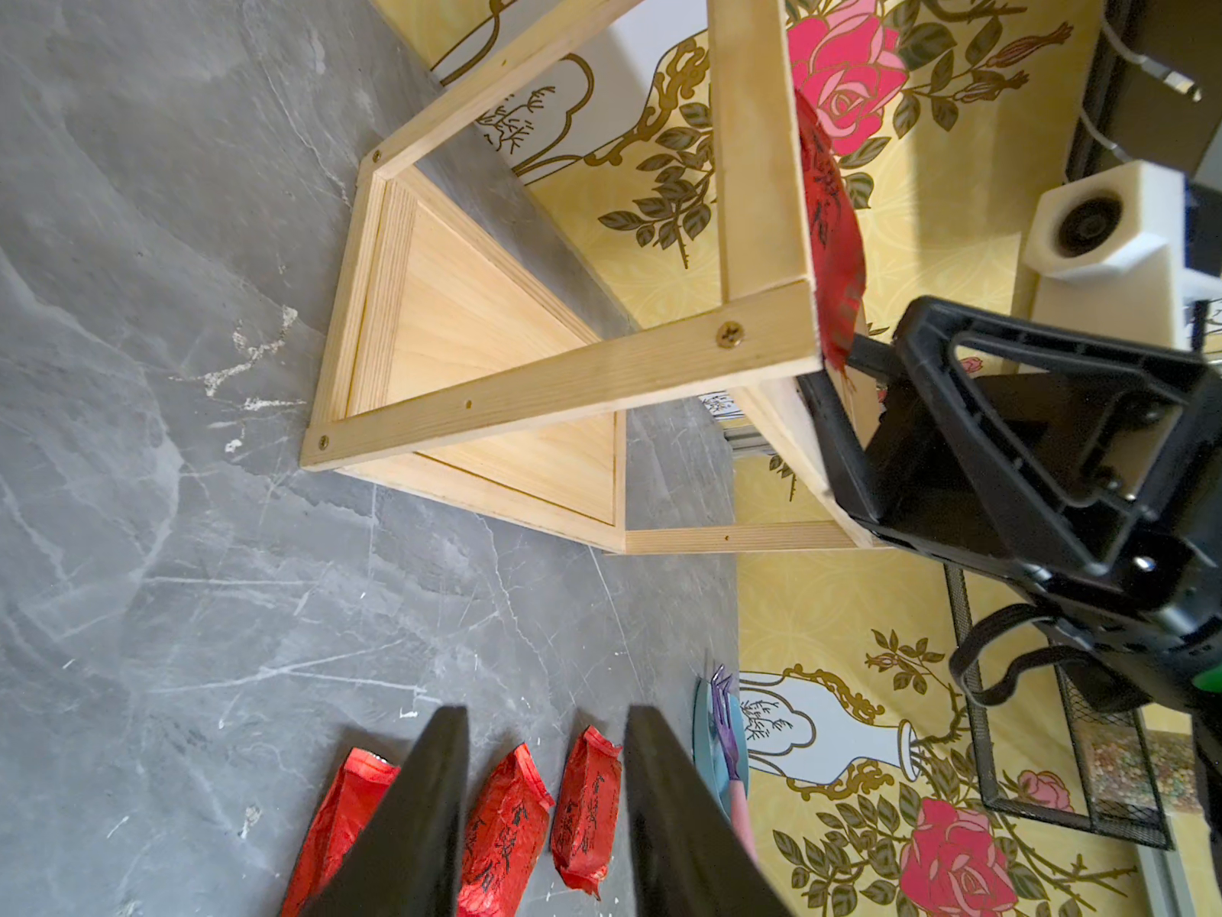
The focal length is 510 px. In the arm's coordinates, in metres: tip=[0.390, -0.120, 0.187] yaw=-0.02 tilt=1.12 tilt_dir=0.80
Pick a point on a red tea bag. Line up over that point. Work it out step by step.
Red tea bag: pixel (364, 778)
Spot straight below the gripper: (159, 657)
Error right in the picture ≈ 0.091 m
Error up in the picture ≈ -0.060 m
Picture right, in the arm's axes = (cos(yaw), sin(yaw)) = (cos(-0.02), sin(-0.02)) = (1.000, -0.020)
Picture up, in the arm's axes = (-sin(yaw), cos(yaw)) = (0.020, 1.000)
Move = error right · picture right + error up · picture up = 0.091 · (1.000, -0.020) + (-0.060) · (0.020, 1.000) = (0.090, -0.062) m
Target = tip + move = (0.390, -0.120) + (0.090, -0.062) = (0.480, -0.182) m
Distance to move = √(0.090² + (-0.062)²) = 0.109 m
Lined up already (within 0.02 m)? 0.109 ≥ 0.02, so no
